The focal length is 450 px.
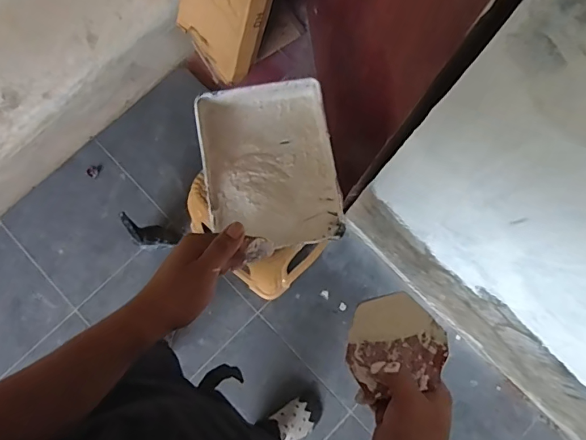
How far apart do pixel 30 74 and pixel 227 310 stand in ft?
2.933

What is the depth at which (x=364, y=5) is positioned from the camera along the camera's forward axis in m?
0.937

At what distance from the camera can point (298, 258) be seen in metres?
1.275

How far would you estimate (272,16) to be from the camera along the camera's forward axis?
151.0cm

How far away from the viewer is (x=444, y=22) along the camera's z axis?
0.583m

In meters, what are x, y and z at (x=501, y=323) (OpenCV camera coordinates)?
(0.480, 0.237, 1.079)

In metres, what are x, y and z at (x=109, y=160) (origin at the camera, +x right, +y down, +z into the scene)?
(-0.591, -0.192, 1.430)

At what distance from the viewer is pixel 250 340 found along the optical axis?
1.343m

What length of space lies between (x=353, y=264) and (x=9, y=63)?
1.122m

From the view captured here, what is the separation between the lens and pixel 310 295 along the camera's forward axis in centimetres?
138.1

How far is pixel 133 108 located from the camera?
1483mm

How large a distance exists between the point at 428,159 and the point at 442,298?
611 mm

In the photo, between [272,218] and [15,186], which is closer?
[272,218]

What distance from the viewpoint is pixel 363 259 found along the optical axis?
1.411 meters

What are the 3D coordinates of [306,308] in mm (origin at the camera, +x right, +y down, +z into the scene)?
(39, 263, 1375)

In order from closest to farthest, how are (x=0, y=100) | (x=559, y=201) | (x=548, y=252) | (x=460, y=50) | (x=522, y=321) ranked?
(x=460, y=50)
(x=559, y=201)
(x=548, y=252)
(x=522, y=321)
(x=0, y=100)

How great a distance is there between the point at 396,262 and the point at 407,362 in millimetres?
935

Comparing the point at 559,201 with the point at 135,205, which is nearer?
the point at 559,201

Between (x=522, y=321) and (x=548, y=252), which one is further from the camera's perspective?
(x=522, y=321)

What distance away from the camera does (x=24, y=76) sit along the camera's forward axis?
124.9 centimetres

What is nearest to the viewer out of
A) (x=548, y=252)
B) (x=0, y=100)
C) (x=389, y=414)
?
(x=389, y=414)

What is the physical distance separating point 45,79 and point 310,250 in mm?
935

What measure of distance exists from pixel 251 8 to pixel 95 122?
2.223ft
